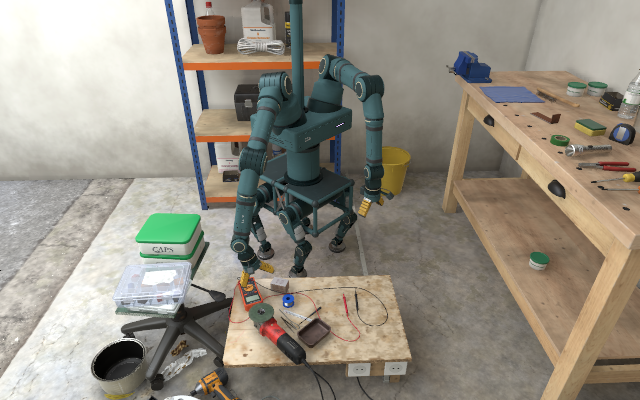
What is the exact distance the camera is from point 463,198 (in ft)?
8.078

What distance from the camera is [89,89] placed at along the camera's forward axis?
278.8 centimetres

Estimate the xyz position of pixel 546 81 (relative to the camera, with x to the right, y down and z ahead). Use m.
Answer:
(1.176, -0.615, 2.216)

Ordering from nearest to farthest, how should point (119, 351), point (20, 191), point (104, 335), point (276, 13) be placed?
point (119, 351)
point (104, 335)
point (276, 13)
point (20, 191)

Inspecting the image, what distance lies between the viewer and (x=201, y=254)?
1.865 metres

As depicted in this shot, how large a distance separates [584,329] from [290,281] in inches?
44.72

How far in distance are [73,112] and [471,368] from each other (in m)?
2.841

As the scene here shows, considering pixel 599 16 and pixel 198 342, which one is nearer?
pixel 198 342

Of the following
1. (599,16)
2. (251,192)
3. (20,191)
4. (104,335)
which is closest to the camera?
(251,192)

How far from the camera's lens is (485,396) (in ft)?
5.493

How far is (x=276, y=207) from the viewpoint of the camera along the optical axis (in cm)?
218.1

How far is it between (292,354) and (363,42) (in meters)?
1.973

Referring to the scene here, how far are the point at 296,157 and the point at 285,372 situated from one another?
37.21 inches

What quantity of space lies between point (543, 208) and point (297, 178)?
54.38 inches

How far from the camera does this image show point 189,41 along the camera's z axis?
2654mm

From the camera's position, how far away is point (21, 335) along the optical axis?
193.6 cm

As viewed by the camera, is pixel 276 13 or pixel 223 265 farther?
pixel 276 13

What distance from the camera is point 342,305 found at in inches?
71.34

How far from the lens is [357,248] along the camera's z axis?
2453 mm

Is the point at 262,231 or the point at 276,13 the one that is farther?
the point at 276,13

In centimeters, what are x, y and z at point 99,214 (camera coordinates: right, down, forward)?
(-142.3, 9.4, 275.5)

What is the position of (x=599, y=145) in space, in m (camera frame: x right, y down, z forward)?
(0.973, -0.190, 1.486)

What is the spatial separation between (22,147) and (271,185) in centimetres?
205.8
